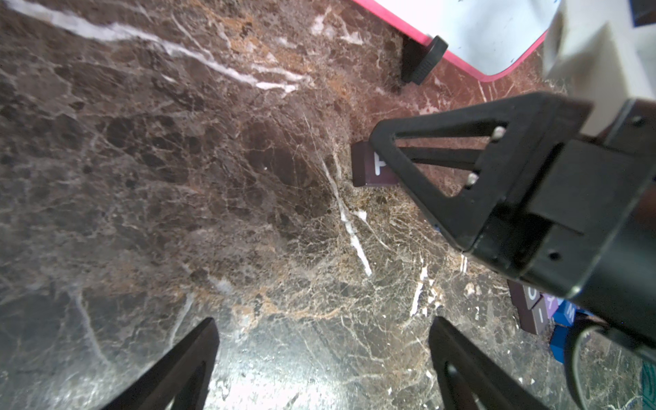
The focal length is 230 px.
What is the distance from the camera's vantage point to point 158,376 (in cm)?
6.6

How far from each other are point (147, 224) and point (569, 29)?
0.221 metres

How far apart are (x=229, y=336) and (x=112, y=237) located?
0.238 ft

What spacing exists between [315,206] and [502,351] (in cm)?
26.0

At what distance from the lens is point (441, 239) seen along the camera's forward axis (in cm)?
20.8

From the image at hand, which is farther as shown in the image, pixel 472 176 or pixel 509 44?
pixel 509 44

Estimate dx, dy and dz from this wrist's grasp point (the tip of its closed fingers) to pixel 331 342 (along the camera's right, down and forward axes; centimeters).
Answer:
(0.6, 3.8, 5.7)

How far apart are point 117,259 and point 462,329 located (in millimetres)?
266

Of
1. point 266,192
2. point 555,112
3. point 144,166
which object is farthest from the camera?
point 266,192

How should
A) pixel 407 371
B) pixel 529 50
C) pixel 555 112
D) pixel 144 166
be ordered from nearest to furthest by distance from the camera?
1. pixel 555 112
2. pixel 144 166
3. pixel 407 371
4. pixel 529 50

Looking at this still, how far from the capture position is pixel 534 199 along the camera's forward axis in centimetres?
7.9

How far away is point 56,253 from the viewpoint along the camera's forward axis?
0.096m

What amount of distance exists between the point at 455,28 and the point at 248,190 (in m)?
0.192

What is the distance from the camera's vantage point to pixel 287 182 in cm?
14.4

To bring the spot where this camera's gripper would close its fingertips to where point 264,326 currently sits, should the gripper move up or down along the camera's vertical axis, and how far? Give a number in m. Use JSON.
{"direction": "down", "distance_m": 0.019}

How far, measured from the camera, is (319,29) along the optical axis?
0.160 m

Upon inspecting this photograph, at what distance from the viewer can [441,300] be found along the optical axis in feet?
0.668

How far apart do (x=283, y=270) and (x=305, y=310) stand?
0.028 meters

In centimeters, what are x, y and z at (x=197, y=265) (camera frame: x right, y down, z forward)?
(-6.4, 3.2, 12.0)

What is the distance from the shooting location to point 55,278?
0.313ft

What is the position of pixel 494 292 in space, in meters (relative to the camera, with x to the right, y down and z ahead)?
(0.181, 0.092, 0.242)

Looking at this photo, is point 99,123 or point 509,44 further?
point 509,44

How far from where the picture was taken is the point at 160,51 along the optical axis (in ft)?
0.383

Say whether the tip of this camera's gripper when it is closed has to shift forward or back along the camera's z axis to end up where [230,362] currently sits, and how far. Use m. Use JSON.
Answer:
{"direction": "forward", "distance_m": 0.029}

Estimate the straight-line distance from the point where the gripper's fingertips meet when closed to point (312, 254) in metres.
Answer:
0.057

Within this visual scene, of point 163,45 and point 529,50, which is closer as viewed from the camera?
point 163,45

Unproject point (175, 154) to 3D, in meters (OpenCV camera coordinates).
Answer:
(-0.075, -0.021, 0.118)
